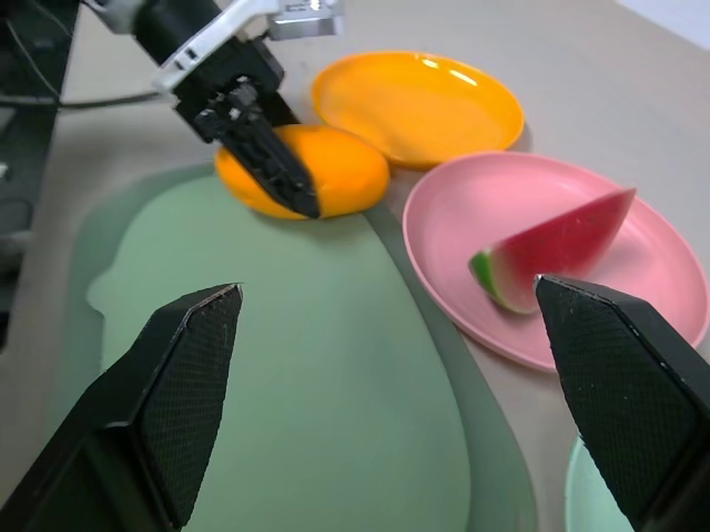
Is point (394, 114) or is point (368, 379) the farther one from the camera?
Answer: Point (394, 114)
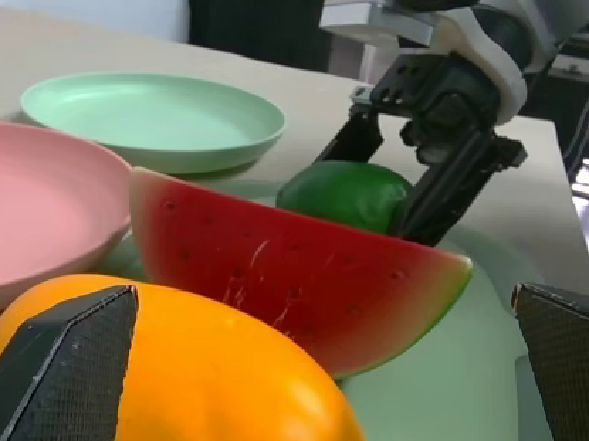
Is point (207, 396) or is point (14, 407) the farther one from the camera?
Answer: Point (207, 396)
